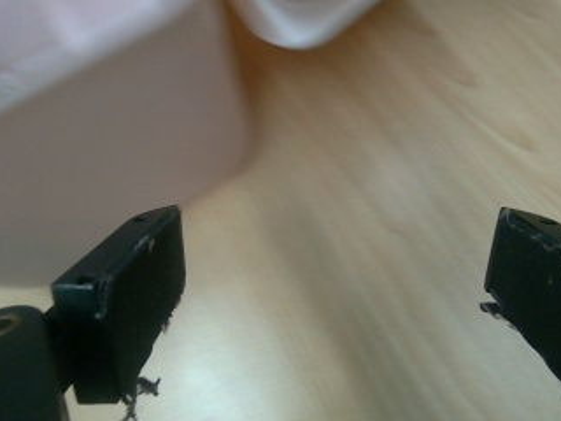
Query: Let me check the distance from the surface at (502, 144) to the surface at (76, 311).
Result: 22.7 centimetres
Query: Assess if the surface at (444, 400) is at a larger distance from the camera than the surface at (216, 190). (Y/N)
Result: N
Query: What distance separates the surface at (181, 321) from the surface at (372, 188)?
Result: 12.5 centimetres
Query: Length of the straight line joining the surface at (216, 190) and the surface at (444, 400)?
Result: 16.0 centimetres
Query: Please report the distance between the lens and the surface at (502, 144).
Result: 21.3 centimetres
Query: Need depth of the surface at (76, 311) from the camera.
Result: 6.4 centimetres
